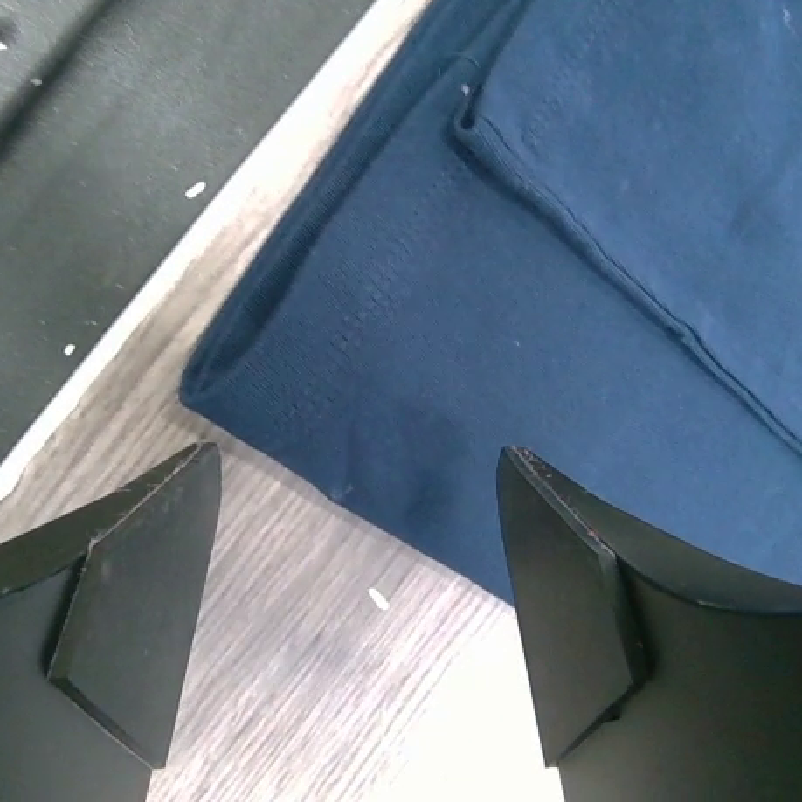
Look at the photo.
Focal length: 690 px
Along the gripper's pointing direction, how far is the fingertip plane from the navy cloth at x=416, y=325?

3.6 centimeters

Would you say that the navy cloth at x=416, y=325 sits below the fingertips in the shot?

No

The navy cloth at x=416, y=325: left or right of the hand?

Right

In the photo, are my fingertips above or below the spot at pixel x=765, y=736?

Above

